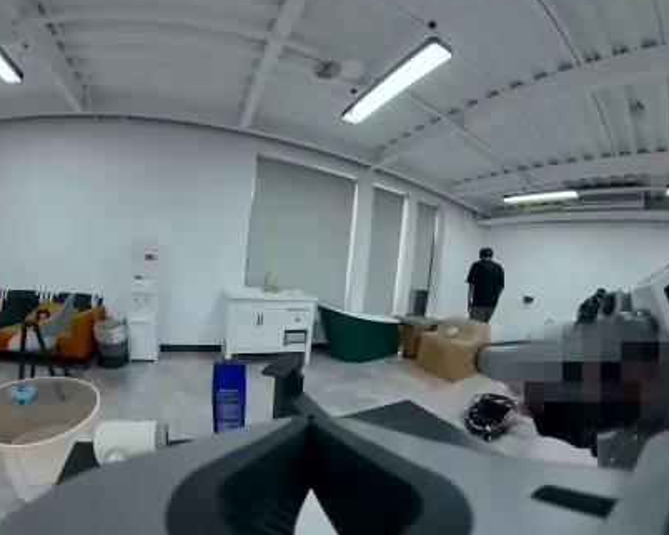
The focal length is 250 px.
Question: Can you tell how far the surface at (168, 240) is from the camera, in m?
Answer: around 2.27 meters

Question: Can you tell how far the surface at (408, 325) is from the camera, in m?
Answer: around 3.16 meters

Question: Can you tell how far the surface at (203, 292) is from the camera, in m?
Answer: around 2.45 meters

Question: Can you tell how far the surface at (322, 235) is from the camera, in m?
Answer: around 3.25 meters

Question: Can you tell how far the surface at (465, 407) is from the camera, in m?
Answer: around 1.90 meters

